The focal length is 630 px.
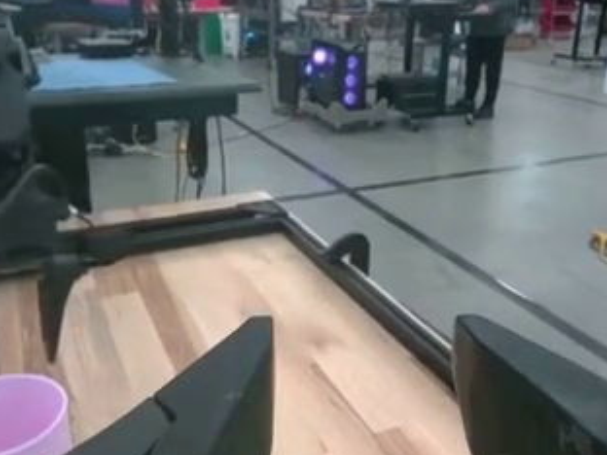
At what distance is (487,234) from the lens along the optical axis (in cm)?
312.8

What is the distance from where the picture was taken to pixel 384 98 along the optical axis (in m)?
5.005

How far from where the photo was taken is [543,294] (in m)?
2.556

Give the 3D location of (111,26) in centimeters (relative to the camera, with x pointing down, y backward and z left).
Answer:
(-34.1, -106.7, 32.5)

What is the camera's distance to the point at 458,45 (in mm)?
5327

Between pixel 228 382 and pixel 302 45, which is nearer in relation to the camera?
pixel 228 382

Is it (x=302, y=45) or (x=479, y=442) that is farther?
(x=302, y=45)

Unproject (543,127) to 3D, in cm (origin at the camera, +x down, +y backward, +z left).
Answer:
(-80.9, -508.7, -194.0)

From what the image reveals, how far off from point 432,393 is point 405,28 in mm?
4831

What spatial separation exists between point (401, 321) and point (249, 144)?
158.49 inches

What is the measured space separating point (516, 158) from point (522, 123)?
3.301 feet

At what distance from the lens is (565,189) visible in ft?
12.293

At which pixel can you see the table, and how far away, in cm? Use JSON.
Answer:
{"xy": [438, 4], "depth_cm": 480.4}

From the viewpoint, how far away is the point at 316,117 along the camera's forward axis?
17.293ft

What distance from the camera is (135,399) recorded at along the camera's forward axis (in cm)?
56.3

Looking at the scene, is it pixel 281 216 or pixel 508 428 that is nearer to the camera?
pixel 508 428

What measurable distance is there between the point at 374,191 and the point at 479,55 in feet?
6.599

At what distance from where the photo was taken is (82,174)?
1179 millimetres
